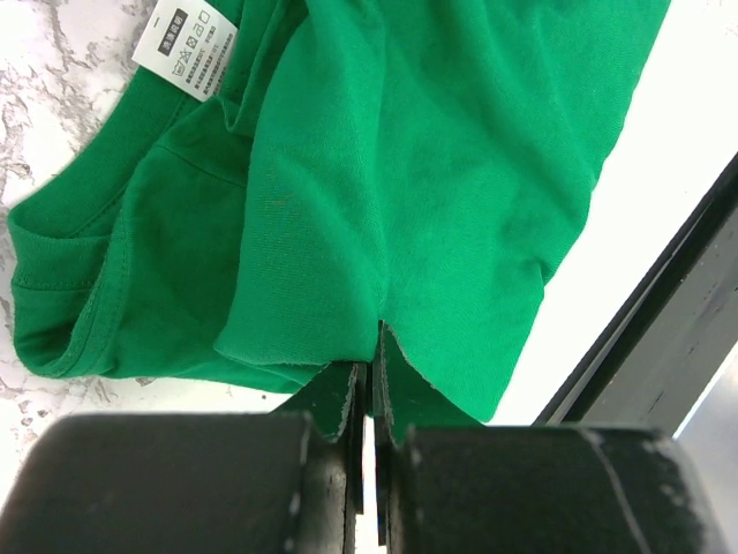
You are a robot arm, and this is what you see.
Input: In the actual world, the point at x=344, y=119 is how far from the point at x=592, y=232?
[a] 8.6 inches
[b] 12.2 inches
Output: a
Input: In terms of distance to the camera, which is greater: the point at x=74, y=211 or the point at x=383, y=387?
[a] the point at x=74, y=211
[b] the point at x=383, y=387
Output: a
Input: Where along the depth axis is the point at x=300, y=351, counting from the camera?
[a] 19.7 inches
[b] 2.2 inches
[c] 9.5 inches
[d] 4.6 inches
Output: d
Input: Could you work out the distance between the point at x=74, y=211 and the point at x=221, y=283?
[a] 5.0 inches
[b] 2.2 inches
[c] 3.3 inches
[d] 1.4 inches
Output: b
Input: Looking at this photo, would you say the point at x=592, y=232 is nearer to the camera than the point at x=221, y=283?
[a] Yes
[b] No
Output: b
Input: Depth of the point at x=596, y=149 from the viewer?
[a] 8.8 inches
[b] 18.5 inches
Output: a
